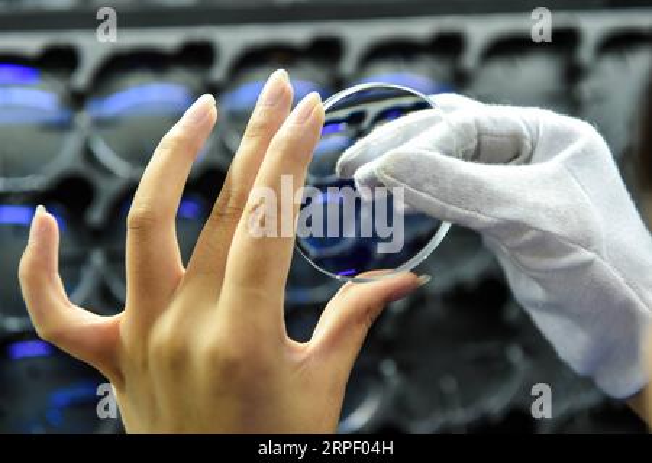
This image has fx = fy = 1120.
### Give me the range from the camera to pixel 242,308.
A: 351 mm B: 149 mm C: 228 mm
A: 351 mm

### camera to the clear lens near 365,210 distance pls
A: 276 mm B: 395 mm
B: 395 mm

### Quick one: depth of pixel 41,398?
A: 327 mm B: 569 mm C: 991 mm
B: 569 mm

